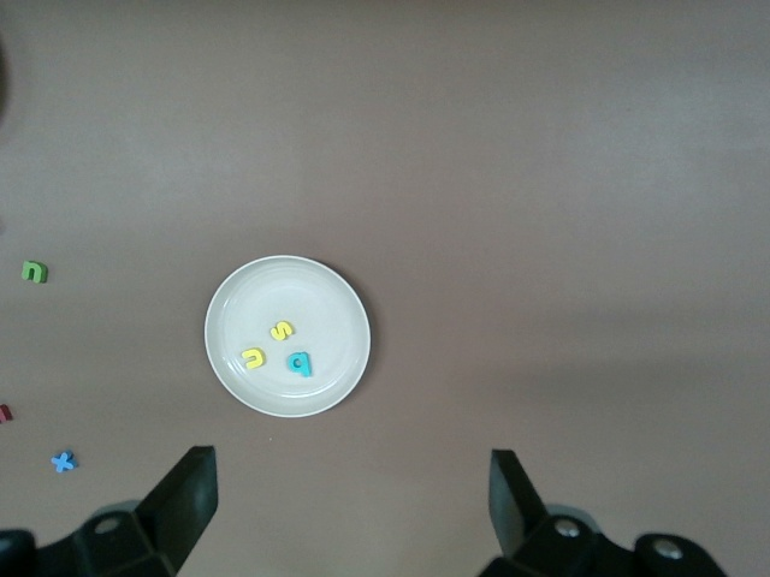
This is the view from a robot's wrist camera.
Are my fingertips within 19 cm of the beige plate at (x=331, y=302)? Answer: Nope.
